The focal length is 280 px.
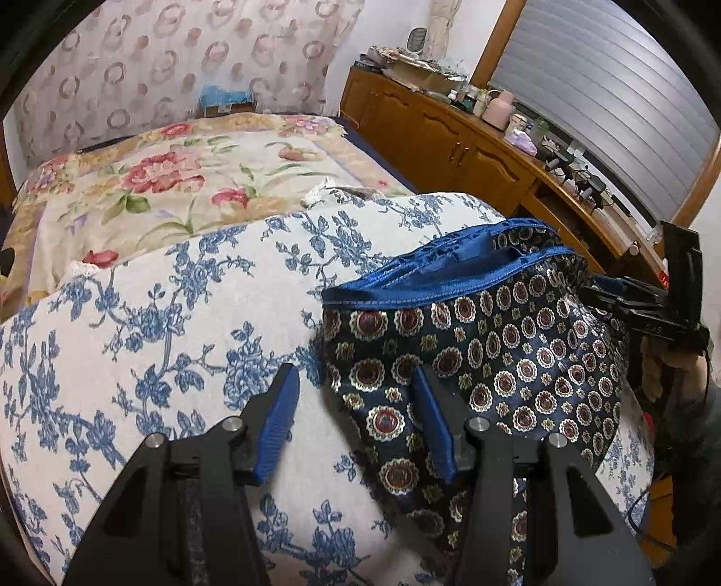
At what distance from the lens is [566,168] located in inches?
35.94

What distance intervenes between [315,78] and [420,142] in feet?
2.916

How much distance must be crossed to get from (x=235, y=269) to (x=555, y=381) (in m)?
0.213

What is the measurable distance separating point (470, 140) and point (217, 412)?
1398mm

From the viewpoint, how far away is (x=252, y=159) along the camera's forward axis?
740 mm

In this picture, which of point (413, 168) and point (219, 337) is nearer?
point (219, 337)

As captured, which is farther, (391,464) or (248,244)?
(248,244)

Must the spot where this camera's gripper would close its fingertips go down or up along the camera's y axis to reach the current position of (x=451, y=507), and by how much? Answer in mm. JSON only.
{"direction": "down", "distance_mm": 47}

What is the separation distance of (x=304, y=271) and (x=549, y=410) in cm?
17.3

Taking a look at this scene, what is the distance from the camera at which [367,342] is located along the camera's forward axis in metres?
0.118

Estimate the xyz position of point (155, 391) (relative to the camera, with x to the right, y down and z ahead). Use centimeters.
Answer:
(-9.5, 4.3, 9.9)

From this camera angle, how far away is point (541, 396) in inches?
5.25

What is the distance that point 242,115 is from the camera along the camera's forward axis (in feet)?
2.958

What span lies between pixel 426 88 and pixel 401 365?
1624mm

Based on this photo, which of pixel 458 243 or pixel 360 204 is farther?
pixel 360 204

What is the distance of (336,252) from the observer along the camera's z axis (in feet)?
0.603

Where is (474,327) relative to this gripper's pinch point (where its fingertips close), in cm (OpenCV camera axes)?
(6.1, -2.1, 0.4)

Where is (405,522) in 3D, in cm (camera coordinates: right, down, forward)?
(2.2, 10.4, 9.7)

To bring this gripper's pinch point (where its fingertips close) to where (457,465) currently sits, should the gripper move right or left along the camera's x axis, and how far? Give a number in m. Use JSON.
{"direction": "right", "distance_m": 0.028}

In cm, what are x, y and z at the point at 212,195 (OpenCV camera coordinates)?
(-36.2, -26.0, 58.4)

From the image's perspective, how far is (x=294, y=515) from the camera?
0.089 m

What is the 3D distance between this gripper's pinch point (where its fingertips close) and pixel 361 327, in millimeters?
27

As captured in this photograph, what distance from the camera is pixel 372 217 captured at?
8.64 inches

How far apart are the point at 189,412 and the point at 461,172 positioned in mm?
1401

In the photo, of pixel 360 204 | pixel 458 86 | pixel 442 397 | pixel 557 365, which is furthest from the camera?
pixel 458 86

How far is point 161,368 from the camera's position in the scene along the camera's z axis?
0.349 ft

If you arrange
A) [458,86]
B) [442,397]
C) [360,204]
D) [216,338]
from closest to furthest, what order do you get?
[442,397], [216,338], [360,204], [458,86]
